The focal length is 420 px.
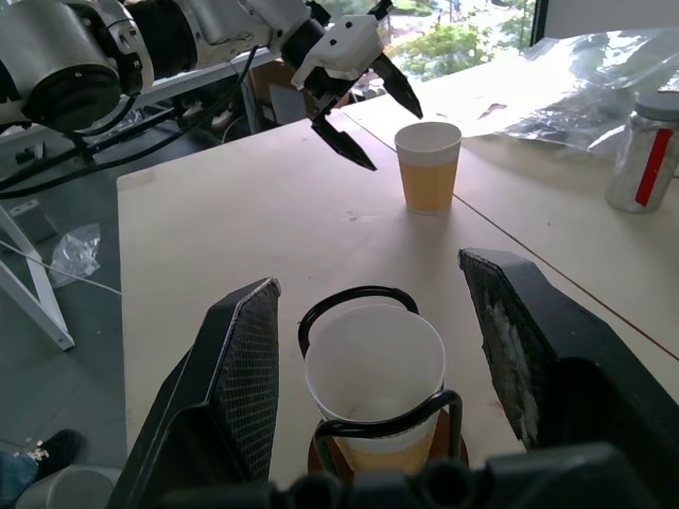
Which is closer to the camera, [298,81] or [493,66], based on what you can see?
[298,81]

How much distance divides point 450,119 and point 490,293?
63.5 cm

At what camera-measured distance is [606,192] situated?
0.46m

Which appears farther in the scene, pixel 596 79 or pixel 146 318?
pixel 596 79

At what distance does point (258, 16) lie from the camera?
13.53 inches

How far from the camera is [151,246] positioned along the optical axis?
1.676ft

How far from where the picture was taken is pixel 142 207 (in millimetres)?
593

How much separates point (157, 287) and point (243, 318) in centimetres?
40.9

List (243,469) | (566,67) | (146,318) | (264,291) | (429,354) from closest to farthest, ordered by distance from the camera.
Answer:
(243,469), (264,291), (429,354), (146,318), (566,67)

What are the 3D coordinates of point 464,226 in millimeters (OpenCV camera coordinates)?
(143, -32, 466)

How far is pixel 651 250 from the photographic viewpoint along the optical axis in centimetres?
40.3

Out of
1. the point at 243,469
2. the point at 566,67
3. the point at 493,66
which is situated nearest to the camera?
the point at 243,469

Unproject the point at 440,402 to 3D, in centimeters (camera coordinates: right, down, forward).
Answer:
(4.5, 6.4, 18.1)

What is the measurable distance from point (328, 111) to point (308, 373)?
254mm

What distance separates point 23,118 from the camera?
285 mm

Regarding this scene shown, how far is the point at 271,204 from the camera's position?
54.7 cm

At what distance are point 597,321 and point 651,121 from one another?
42.0 cm

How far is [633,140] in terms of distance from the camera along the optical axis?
39.5cm

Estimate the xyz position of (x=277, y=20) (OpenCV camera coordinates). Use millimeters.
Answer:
(-49, -195, 344)

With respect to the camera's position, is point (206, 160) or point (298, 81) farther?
point (206, 160)

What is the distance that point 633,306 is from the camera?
1.150ft

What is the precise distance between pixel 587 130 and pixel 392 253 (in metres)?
0.29
